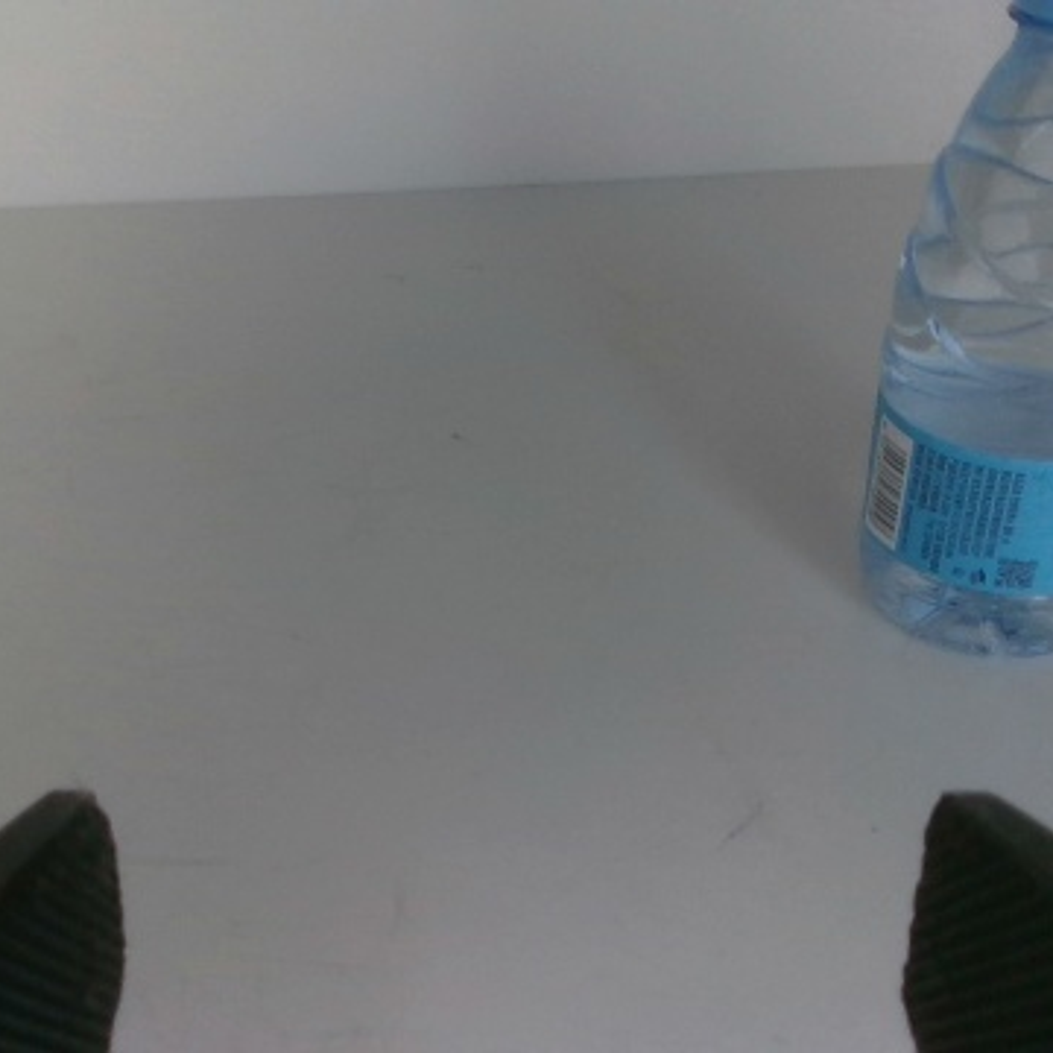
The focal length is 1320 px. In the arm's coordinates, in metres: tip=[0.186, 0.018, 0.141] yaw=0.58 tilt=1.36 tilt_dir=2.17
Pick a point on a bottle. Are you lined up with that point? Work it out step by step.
Bottle: pixel (1039, 331)
Where the gripper would land if it went straight down: below the image
Error right in the image ≈ 0.116 m
Error up in the image ≈ 0.180 m
Image right, in the arm's axes = (cos(yaw), sin(yaw)) = (cos(0.58), sin(0.58)) = (0.836, 0.548)
Image up, in the arm's axes = (-sin(yaw), cos(yaw)) = (-0.548, 0.836)
Move = error right × image right + error up × image up = 0.116 × (0.836, 0.548) + 0.180 × (-0.548, 0.836) = (-0.002, 0.214) m
Target = tip + move = (0.186, 0.018) + (-0.002, 0.214) = (0.184, 0.232) m
Distance to move = √((-0.002)² + 0.214²) = 0.214 m
Lined up (within 0.02 m)? 0.214 ≥ 0.02, so no
